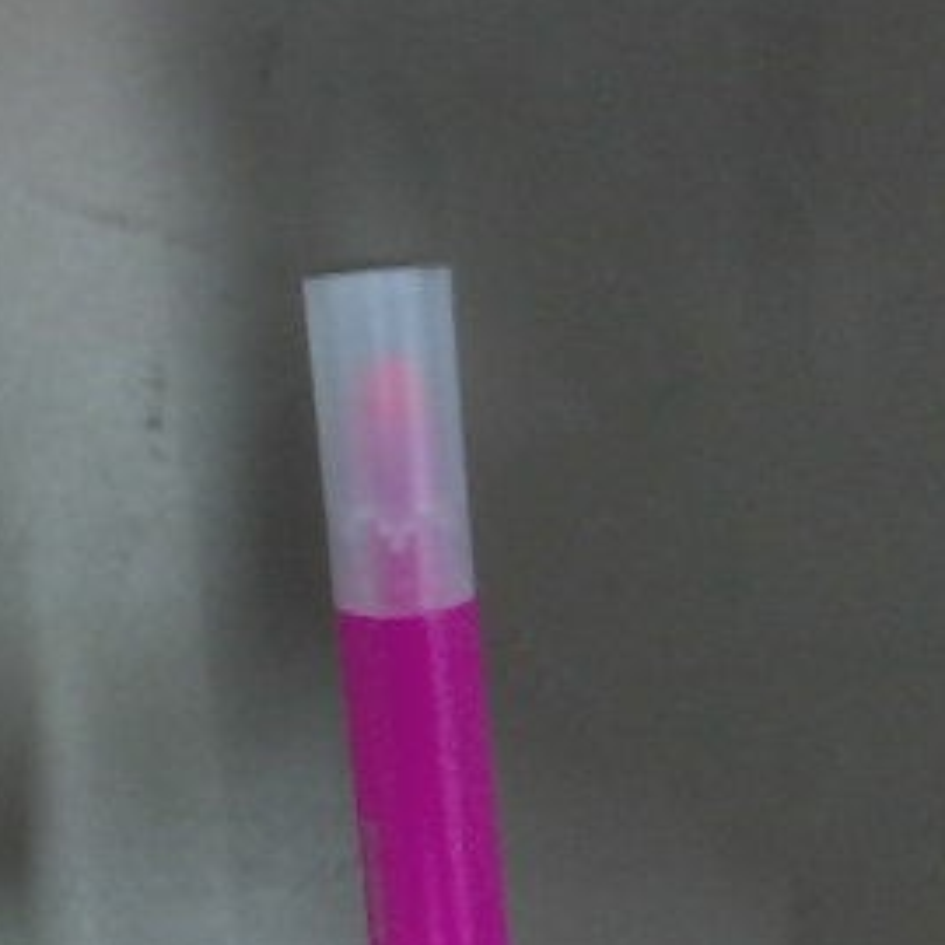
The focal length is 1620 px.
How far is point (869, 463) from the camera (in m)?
0.180
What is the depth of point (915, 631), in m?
0.183
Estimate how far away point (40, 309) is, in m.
0.179
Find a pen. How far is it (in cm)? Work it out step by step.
Position in the image: (383, 348)
Opposite edges: (361, 849), (497, 836)
Size in the image = sqrt((497 - 361)**2 + (849 - 836)**2) = 137 px
Actual size ~ 1.5 cm
Distance from the camera = focal length * actual size / size in the image = 1620 * 1.5 / 137 = 17.7 cm
